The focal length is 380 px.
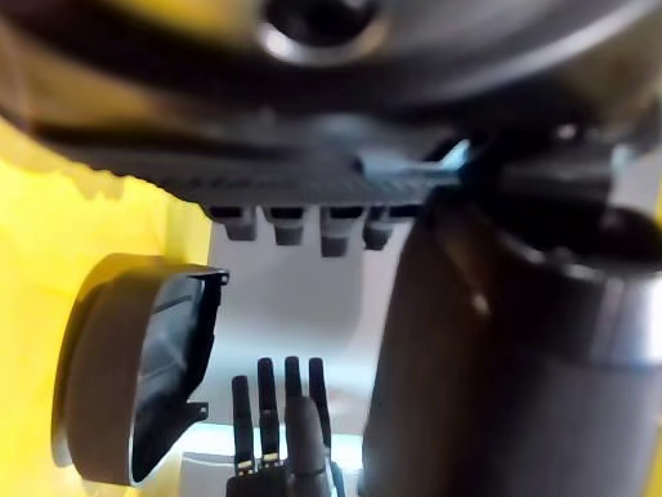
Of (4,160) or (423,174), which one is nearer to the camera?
(423,174)

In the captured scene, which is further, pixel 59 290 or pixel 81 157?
pixel 59 290

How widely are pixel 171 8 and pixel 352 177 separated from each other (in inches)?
1.38

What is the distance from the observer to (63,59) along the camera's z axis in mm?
46

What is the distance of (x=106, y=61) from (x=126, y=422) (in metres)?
0.201

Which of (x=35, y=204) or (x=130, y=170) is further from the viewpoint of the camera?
(x=35, y=204)

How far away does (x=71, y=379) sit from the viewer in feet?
0.652

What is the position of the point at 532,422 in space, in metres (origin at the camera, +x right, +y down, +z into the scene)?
(0.022, 0.019, 0.042)

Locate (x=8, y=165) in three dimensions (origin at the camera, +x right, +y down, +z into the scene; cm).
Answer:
(-12.9, -3.3, 15.3)

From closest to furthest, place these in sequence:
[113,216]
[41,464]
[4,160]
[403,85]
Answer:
[403,85], [4,160], [41,464], [113,216]

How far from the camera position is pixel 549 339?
0.041 m

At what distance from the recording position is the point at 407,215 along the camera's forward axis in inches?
3.89

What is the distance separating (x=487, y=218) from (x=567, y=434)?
25 mm

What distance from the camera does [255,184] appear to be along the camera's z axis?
0.073 m

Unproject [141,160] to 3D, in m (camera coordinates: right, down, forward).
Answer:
(-0.030, -0.014, 0.061)

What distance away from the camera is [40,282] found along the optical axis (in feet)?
0.586

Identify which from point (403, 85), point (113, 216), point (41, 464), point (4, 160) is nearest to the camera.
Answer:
point (403, 85)

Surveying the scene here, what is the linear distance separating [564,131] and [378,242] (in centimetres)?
8.5

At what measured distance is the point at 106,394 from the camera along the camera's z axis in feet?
0.635

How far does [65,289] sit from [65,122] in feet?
0.597

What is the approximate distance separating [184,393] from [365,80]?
39.1 centimetres

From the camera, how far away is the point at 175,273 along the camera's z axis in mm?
243

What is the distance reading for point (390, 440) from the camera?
6.0 cm
